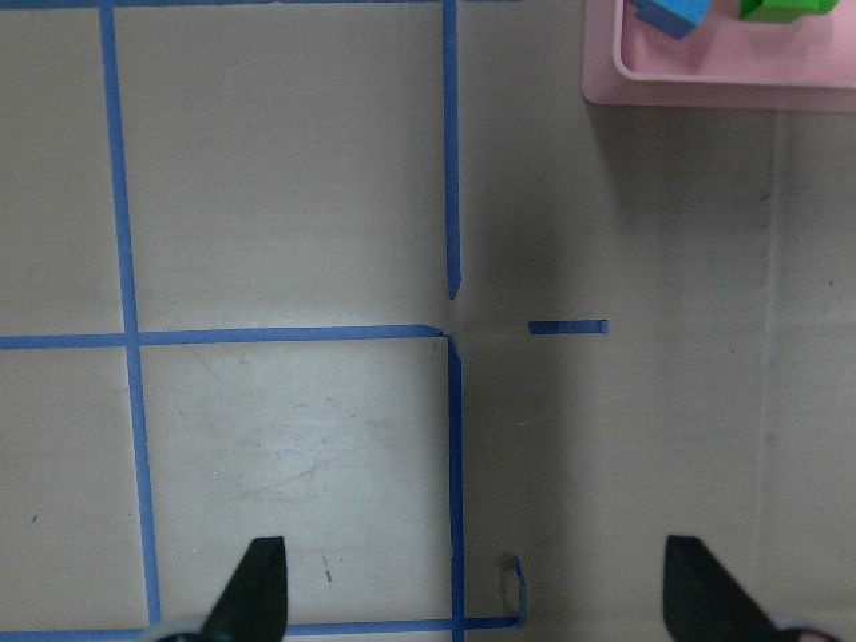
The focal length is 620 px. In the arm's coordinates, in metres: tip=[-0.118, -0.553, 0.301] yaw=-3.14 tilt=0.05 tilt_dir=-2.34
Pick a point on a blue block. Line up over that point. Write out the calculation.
Blue block: at (682, 20)
Going straight down, the gripper lands at: (438, 366)
Gap right in the image ~ 0.165 m
Gap up in the image ~ 0.234 m
Image right, in the arm's axes = (cos(yaw), sin(yaw)) = (cos(-3.14), sin(-3.14)) = (-1.000, -0.002)
Image up, in the arm's axes = (-sin(yaw), cos(yaw)) = (0.002, -1.000)
Move = gap right * image right + gap up * image up = 0.165 * (-1.000, -0.002) + 0.234 * (0.002, -1.000) = (-0.165, -0.234) m
Target = tip + move = (-0.118, -0.553) + (-0.165, -0.234) = (-0.283, -0.787) m
Length of the move = sqrt((-0.165)**2 + (-0.234)**2) = 0.286 m
Already lined up (within 0.02 m)? 0.286 >= 0.02, so no
